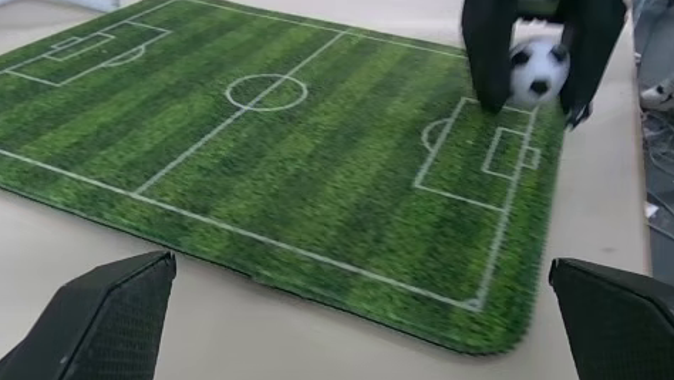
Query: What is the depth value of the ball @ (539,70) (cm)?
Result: 18.6cm from the camera.
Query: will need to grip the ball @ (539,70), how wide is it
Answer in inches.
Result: Something like 0.7in.
